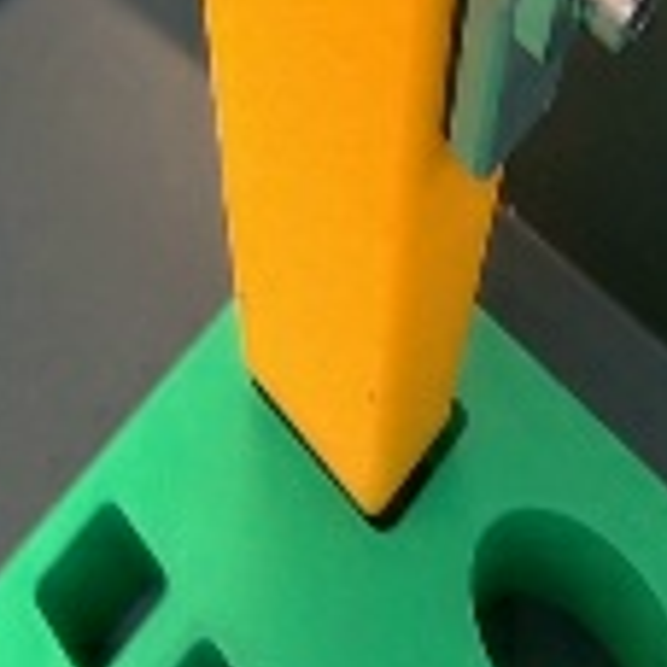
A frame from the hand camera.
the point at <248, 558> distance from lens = 9.3 in
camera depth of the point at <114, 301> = 12.9 in
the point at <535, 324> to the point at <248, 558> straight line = 4.8 in
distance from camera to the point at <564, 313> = 12.1 in
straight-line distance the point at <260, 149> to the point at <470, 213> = 1.6 in
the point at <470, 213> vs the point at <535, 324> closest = the point at <470, 213>
